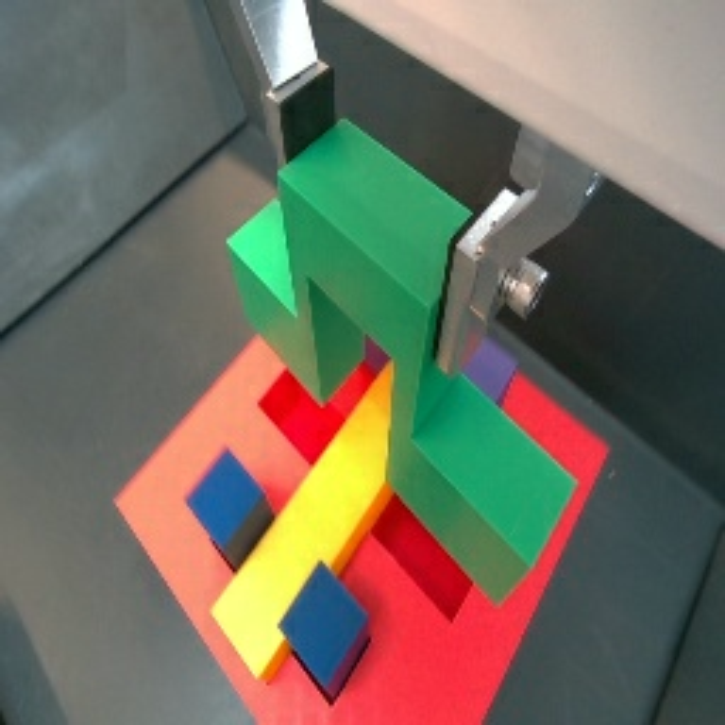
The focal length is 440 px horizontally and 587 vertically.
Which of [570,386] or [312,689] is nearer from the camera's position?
[312,689]

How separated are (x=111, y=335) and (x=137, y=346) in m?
0.029

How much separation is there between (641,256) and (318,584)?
0.811 ft

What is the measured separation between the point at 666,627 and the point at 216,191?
1.594 ft

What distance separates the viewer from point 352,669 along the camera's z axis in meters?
0.237

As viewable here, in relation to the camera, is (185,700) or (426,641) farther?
(185,700)

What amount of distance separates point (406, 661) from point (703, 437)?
0.240 meters

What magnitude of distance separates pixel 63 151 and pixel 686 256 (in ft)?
1.712

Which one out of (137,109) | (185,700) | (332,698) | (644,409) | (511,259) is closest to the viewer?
(511,259)

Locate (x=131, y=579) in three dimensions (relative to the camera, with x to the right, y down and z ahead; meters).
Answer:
(-0.162, 0.119, 0.320)

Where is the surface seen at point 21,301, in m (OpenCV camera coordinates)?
(-0.315, -0.043, 0.414)

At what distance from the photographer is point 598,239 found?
0.958 feet

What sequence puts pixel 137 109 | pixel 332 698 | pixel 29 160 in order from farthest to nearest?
pixel 137 109 > pixel 29 160 > pixel 332 698

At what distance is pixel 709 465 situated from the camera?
314mm

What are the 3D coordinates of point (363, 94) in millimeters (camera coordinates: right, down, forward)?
(8, -174, 382)

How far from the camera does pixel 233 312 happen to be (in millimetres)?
411

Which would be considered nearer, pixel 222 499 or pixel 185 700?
pixel 222 499

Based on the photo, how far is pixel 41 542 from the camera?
1.093 ft

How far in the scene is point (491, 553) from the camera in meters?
0.162

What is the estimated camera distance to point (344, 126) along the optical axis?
156 millimetres

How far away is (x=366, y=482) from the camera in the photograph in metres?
0.256

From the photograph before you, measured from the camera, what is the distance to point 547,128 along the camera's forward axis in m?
0.068

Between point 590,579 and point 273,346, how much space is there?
9.88 inches
